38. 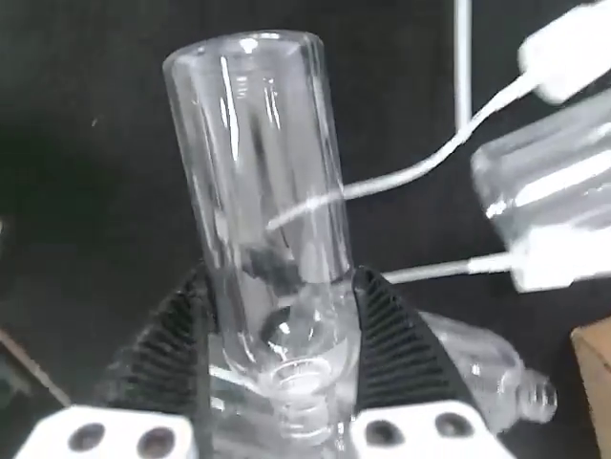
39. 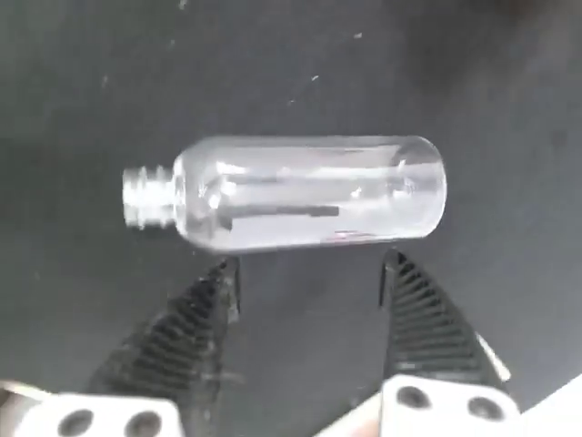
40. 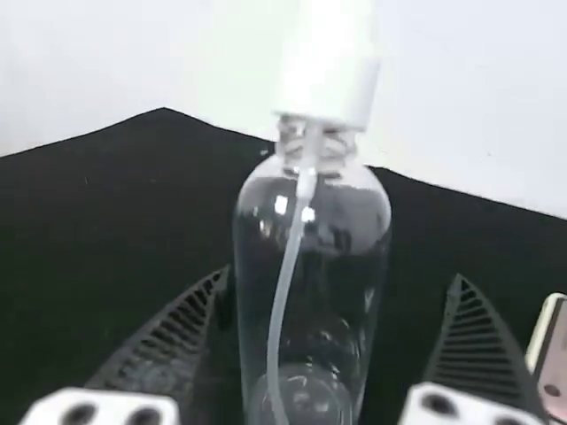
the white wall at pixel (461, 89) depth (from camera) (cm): 29
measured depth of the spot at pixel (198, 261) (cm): 22
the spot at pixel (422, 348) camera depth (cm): 18
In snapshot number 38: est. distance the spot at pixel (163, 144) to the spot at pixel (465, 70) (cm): 11
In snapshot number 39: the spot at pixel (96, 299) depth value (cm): 18
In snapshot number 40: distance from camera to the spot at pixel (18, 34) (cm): 57
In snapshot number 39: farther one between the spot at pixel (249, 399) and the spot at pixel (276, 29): spot at pixel (249, 399)
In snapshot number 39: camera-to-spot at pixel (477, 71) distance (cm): 18
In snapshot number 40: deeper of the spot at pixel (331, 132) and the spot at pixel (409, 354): spot at pixel (409, 354)
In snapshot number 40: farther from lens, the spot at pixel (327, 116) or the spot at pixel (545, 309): spot at pixel (545, 309)
